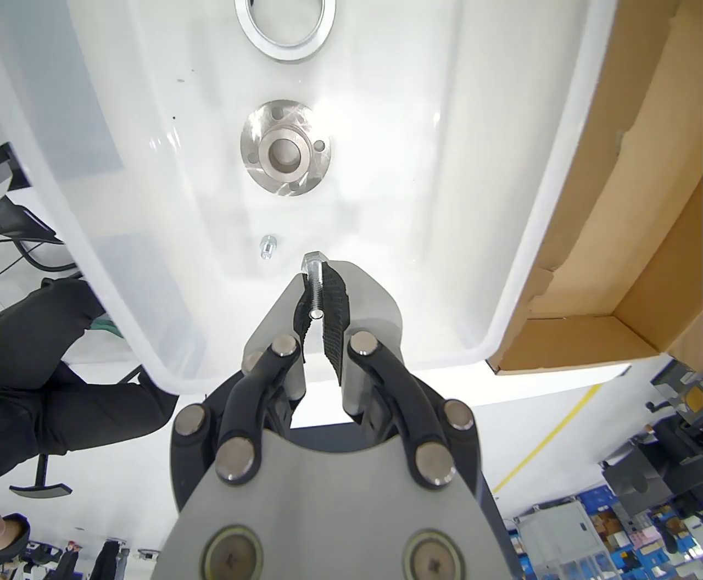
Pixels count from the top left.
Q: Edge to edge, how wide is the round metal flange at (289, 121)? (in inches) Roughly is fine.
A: 2 in
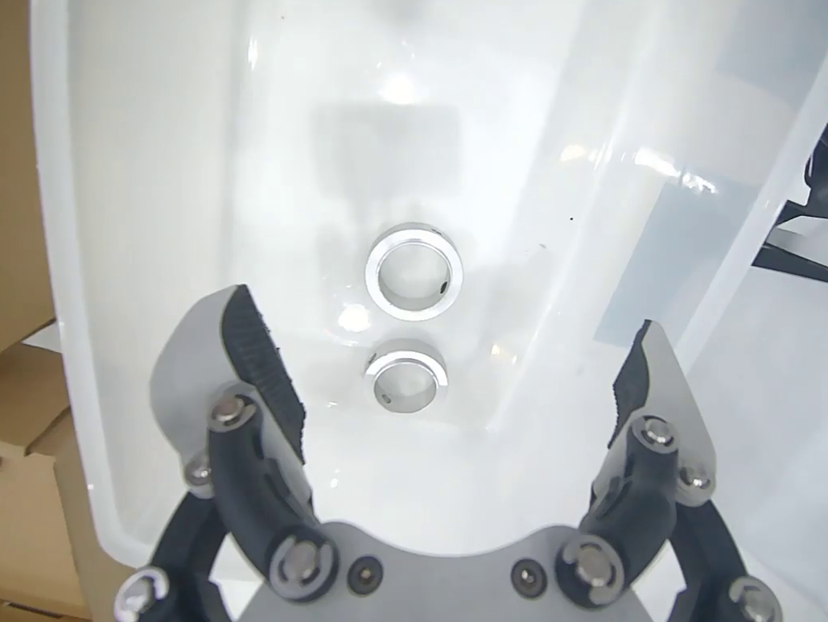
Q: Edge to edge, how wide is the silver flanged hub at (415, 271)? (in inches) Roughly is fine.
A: 2 in
